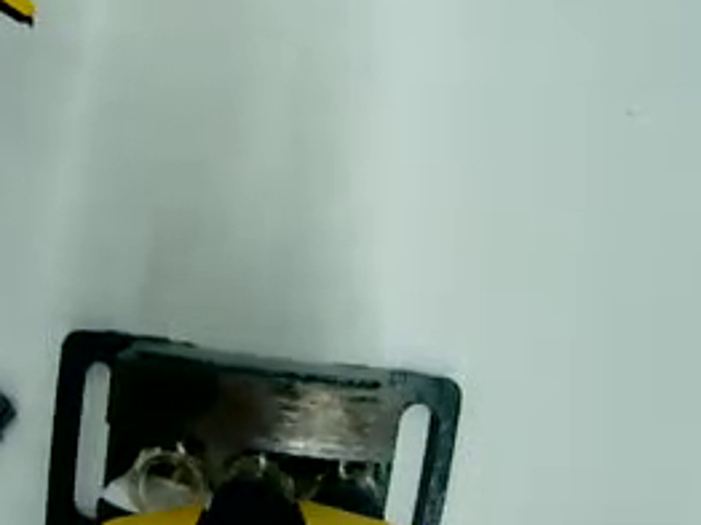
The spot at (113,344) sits 18 cm from the camera.
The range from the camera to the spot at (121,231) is 18 cm.
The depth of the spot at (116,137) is 19 cm.
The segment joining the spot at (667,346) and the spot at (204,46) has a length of 22 cm.
